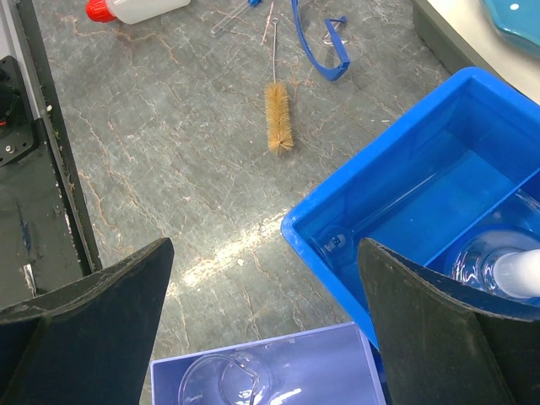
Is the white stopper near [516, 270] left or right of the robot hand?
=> Right
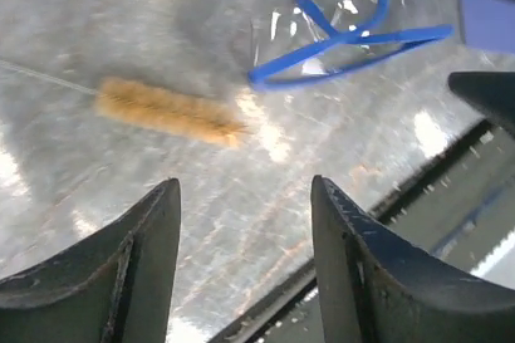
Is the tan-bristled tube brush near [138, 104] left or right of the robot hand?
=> Left
